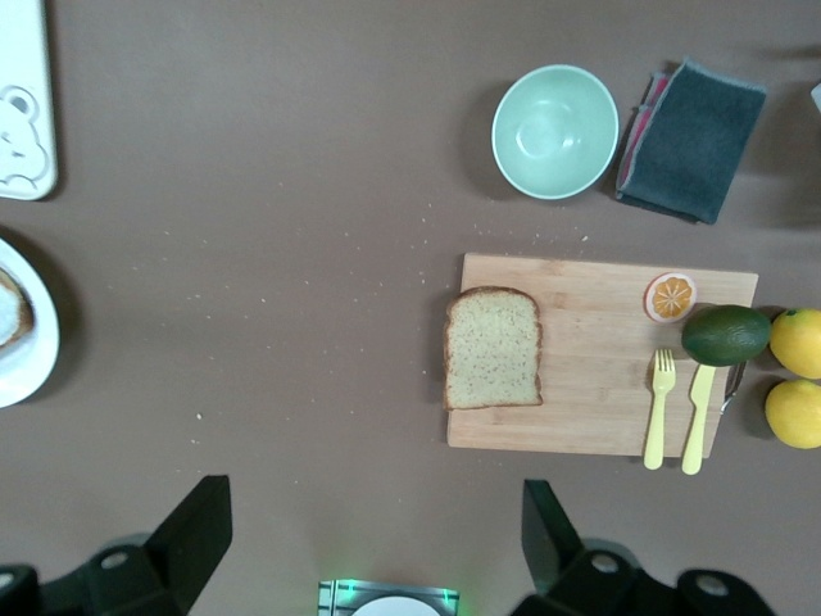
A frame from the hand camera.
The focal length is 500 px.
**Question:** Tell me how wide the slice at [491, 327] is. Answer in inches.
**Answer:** Close to 4.2 inches.

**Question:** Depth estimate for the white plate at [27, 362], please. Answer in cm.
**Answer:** 57.5 centimetres from the camera.

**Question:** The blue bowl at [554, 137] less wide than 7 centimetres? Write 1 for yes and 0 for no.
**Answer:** 0

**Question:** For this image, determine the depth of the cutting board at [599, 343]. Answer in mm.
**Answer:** Depth: 568 millimetres.

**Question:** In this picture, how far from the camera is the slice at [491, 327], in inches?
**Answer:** 21.4 inches or so.

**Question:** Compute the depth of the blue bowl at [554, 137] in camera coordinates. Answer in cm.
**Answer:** Roughly 50.1 centimetres.

